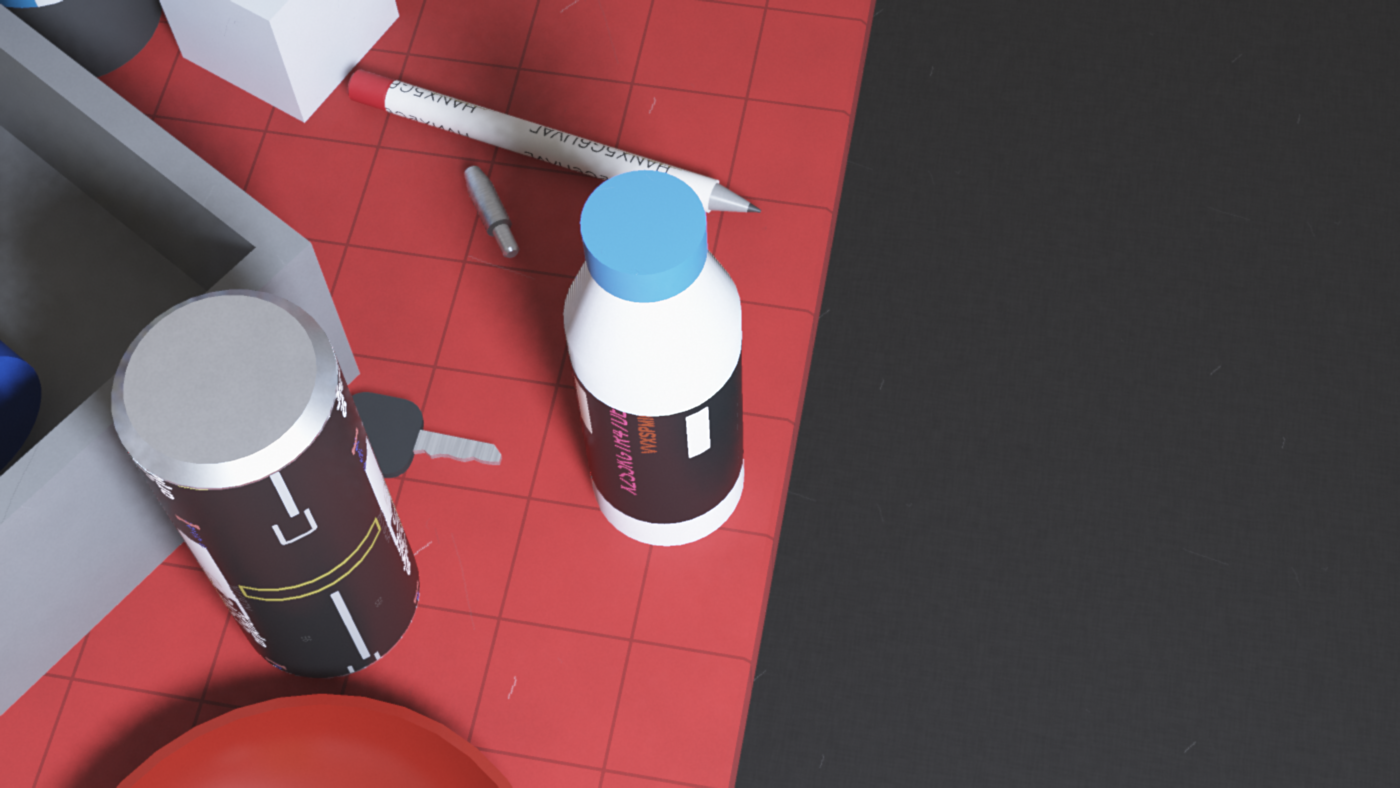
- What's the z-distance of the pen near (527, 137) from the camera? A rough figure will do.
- Roughly 634 mm from the viewpoint.
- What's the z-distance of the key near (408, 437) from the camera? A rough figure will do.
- Roughly 590 mm from the viewpoint.
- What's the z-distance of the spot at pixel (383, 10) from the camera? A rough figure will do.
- Roughly 662 mm from the viewpoint.
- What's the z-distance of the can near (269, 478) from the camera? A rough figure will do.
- Roughly 446 mm from the viewpoint.
